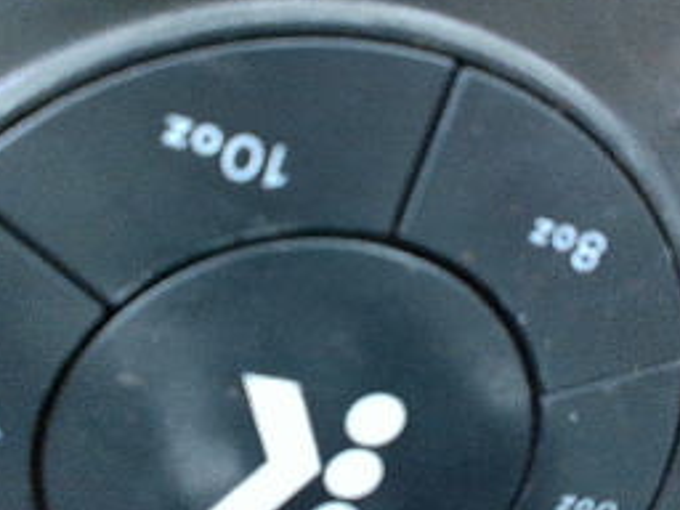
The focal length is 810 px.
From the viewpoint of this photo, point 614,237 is 6 centimeters away.
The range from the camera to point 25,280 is 5 centimeters.
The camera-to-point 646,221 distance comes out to 6 centimeters.
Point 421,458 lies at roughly 7 centimeters from the camera.
